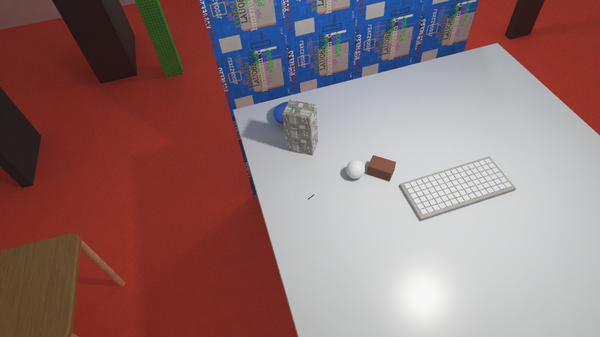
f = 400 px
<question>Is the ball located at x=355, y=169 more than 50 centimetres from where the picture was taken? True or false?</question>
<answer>true</answer>
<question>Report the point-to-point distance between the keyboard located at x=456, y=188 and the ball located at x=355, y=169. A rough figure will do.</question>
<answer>The distance is about 29 centimetres.</answer>
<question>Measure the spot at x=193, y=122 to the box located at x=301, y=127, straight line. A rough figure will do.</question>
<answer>It's about 159 centimetres.</answer>
